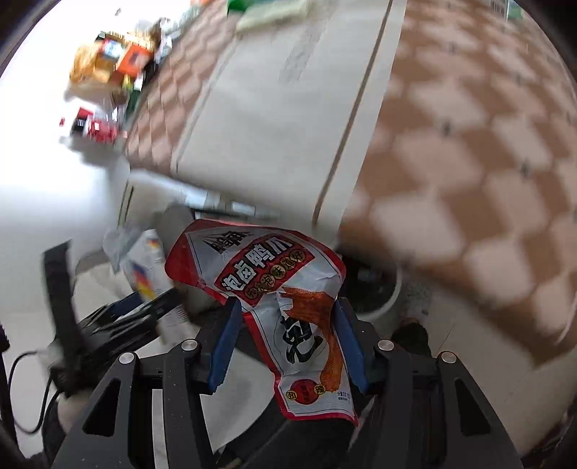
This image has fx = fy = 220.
From the camera's viewpoint, the closer of the spot at (164, 174) and the spot at (103, 180) is the spot at (164, 174).
From the camera's viewpoint, the closer of the spot at (310, 206) and the spot at (404, 212) is the spot at (404, 212).
From the camera's viewpoint, the closer of the spot at (205, 367) and the spot at (259, 181) is the spot at (205, 367).
